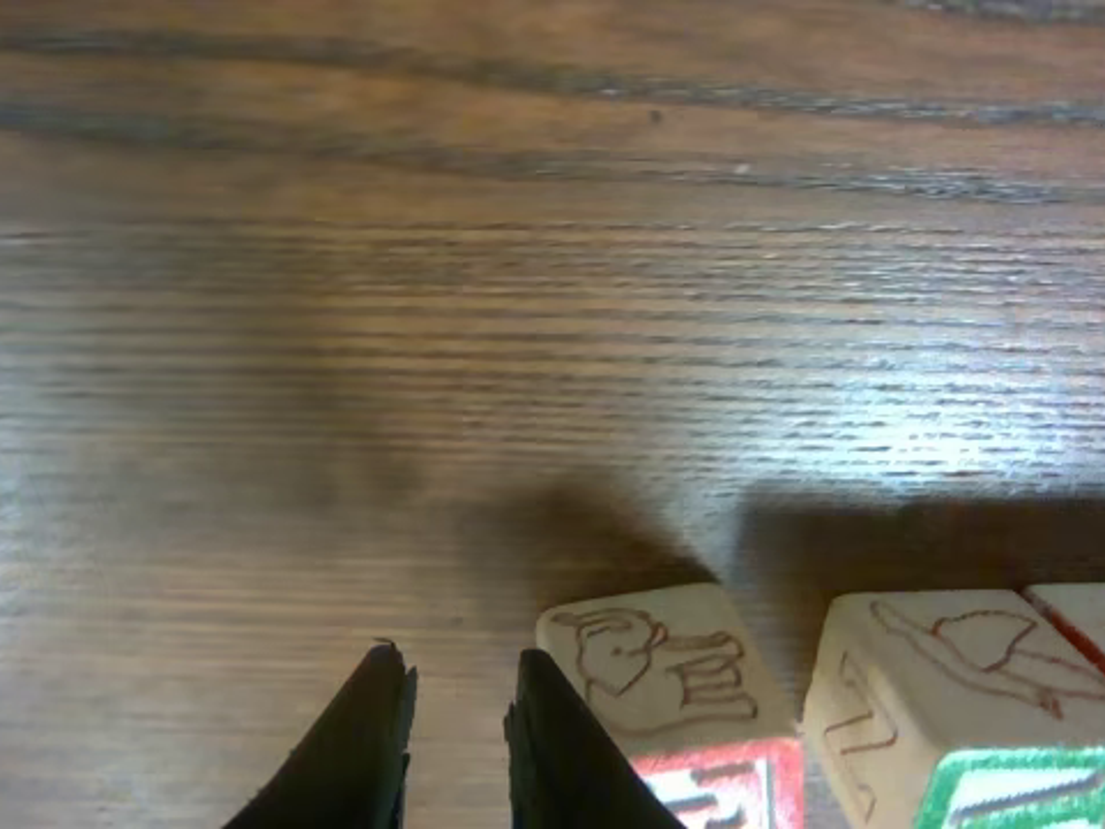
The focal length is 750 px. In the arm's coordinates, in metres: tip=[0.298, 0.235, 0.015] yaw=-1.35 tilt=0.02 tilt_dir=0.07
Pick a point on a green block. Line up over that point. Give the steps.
Green block: at (997, 786)
Spot straight below the gripper: (455, 577)
Offset right in the picture ≈ 0.067 m
Offset up in the picture ≈ -0.008 m
Picture right, in the arm's axes = (cos(yaw), sin(yaw)) = (cos(-1.35), sin(-1.35)) = (0.219, -0.976)
Picture up, in the arm's axes = (-sin(yaw), cos(yaw)) = (0.976, 0.219)
Move = offset right × picture right + offset up × picture up = 0.067 × (0.219, -0.976) + (-0.008) × (0.976, 0.219) = (0.007, -0.067) m
Target = tip + move = (0.298, 0.235) + (0.007, -0.067) = (0.305, 0.168) m
Length of the move = √(0.007² + (-0.067)²) = 0.067 m
Lined up before the move (within 0.02 m)? 0.067 ≥ 0.02, so no
